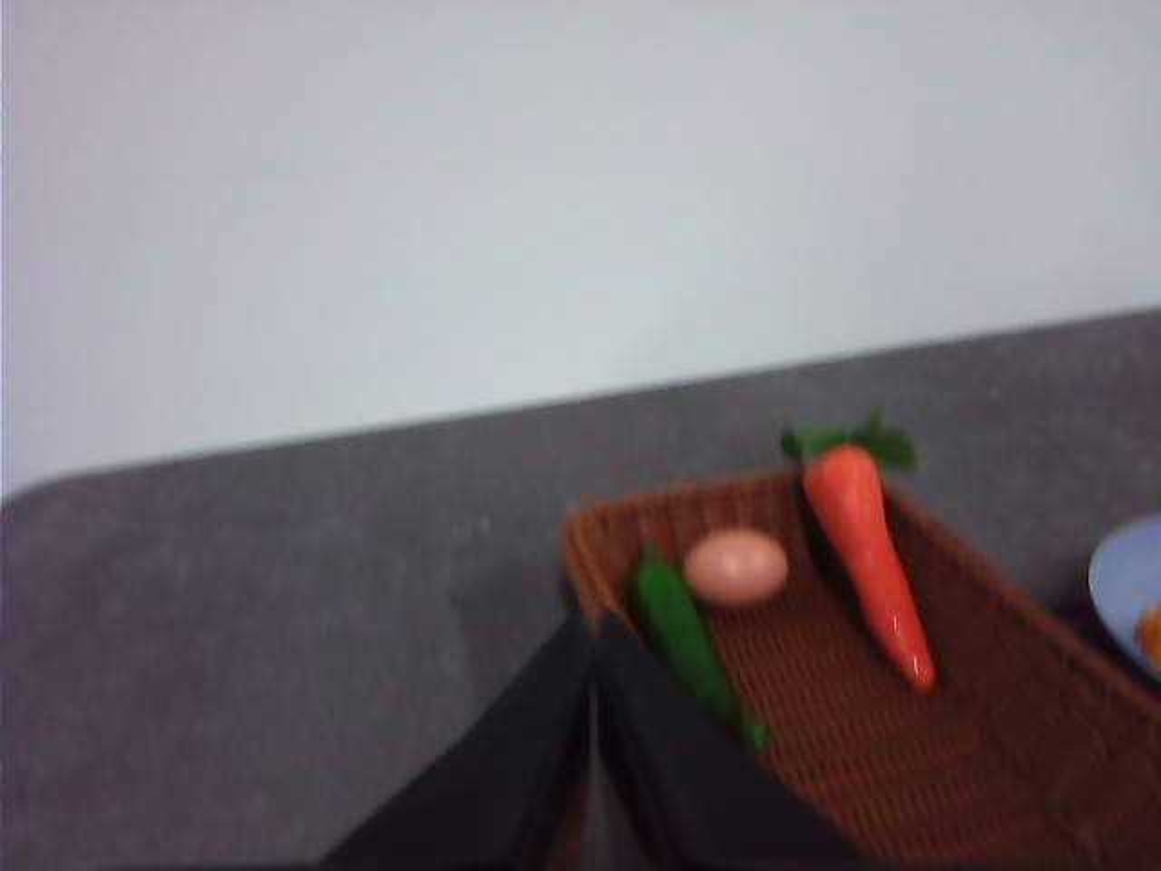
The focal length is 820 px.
[request] How wide is the pinkish egg at (735, 567) where the fingers would close on it? In cm, please. Roughly is fine. Reply in plain English.
[reply] The width across the pinkish egg at (735, 567) works out to 6 centimetres.
[request] Between the red-orange carrot at (868, 556) and the brown wicker basket at (980, 726), which is nearer the lens? Reply in plain English.
[reply] Of the brown wicker basket at (980, 726) and the red-orange carrot at (868, 556), the camera is closer to the brown wicker basket.
[request] Camera-to-pinkish egg at (735, 567) range? In cm, please. Roughly is fine. Reply in plain English.
[reply] The camera is separated from the pinkish egg at (735, 567) by 46 centimetres.
